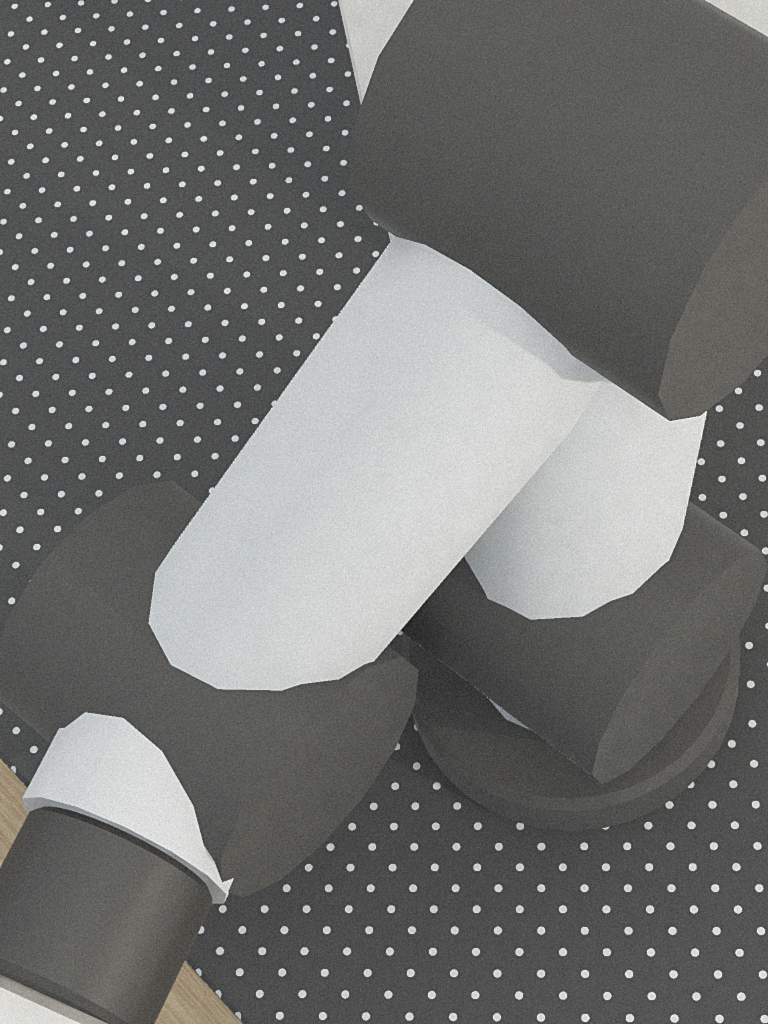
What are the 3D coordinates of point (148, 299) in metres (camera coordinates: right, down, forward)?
(-0.114, -0.103, 1.050)

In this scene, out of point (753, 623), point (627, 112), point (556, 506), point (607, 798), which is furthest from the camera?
point (753, 623)

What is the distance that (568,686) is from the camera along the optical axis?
2.615ft

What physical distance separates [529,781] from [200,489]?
22.0 centimetres

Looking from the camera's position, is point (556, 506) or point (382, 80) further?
point (556, 506)

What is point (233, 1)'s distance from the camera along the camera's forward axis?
3.683 feet

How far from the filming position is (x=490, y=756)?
2.928 ft

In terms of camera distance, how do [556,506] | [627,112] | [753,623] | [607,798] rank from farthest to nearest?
[753,623]
[607,798]
[556,506]
[627,112]

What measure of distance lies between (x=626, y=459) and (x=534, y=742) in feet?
0.701

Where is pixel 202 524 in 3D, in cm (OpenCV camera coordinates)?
(-6.3, 0.4, 75.6)

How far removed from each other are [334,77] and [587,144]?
51.5 cm

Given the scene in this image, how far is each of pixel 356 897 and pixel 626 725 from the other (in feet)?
0.532

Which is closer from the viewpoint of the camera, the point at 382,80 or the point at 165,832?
the point at 382,80

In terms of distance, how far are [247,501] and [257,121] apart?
40.8 centimetres

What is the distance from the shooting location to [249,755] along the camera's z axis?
2.468 feet

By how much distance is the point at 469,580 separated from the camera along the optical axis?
31.88 inches

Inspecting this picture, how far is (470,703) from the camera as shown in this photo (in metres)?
0.904

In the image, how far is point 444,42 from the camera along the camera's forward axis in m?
0.618

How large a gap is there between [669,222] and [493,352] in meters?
0.083

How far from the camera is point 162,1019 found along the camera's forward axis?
66.90 inches

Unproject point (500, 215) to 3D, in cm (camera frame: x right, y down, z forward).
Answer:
(3.3, -8.4, 61.7)

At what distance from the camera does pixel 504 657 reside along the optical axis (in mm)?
811
